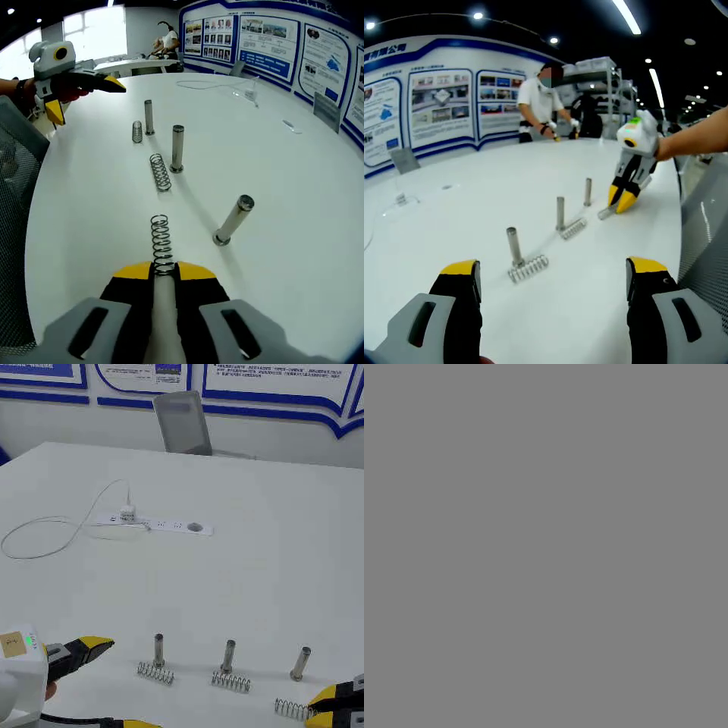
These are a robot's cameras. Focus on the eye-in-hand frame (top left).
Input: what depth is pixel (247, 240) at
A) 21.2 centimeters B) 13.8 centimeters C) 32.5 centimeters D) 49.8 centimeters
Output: B
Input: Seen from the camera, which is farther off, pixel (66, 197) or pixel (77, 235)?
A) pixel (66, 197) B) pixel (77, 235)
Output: A
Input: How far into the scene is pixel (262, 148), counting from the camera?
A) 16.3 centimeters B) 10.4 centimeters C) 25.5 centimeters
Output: C
